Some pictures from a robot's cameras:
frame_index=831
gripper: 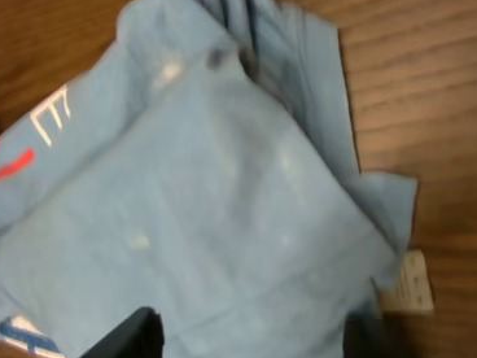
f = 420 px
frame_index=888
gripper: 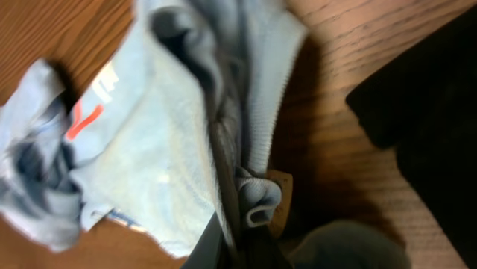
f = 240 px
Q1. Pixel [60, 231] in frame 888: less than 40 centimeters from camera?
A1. yes

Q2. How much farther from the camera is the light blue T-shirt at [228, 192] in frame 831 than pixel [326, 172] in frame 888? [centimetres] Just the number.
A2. 4.2

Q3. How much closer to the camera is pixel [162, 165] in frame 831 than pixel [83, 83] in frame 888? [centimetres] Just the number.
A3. 3.4

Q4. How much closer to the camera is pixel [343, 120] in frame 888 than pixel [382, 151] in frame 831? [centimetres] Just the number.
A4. 5.5

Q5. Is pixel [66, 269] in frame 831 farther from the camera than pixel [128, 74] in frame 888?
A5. yes

